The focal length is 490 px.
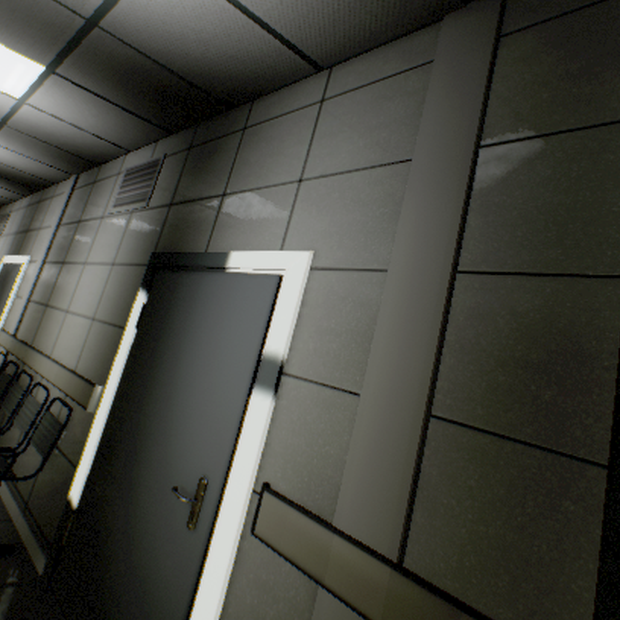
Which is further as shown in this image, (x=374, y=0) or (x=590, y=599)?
(x=374, y=0)

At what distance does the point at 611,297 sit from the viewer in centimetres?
125

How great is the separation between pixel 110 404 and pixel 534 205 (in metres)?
3.03

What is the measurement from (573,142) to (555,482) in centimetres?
101

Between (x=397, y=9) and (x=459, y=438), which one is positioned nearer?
(x=459, y=438)

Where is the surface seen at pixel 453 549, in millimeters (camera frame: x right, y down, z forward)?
(419, 672, 1458)

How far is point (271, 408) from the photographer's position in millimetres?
2210

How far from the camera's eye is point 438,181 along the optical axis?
177 centimetres

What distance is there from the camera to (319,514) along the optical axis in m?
1.88

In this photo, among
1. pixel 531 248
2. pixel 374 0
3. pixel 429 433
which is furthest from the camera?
pixel 374 0

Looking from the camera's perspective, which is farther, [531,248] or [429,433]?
[429,433]

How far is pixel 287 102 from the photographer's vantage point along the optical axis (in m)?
2.87

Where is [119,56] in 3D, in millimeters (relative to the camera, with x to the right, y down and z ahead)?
(-1234, -1661, 3109)

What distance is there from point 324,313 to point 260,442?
609 mm

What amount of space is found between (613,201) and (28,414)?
189 inches

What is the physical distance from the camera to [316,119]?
258 cm

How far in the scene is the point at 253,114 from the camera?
3183mm

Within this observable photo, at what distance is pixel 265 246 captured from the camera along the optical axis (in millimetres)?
2632

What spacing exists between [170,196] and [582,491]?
345cm

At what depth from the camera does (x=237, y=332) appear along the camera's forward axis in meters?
2.56

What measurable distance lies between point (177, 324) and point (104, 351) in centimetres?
116

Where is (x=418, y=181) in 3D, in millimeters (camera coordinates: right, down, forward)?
(436, -516, 1851)

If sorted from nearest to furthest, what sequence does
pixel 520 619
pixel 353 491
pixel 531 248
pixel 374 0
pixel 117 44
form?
pixel 520 619
pixel 531 248
pixel 353 491
pixel 374 0
pixel 117 44
